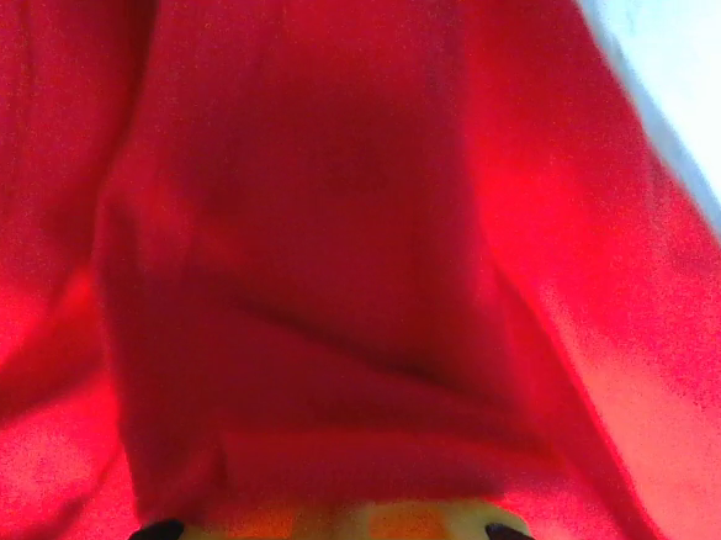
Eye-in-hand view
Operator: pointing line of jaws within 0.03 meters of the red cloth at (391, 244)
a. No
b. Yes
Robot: a.
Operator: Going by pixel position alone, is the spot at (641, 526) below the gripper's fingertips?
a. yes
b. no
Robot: a.
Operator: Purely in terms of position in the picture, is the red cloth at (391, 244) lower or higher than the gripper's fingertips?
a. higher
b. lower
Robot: a.
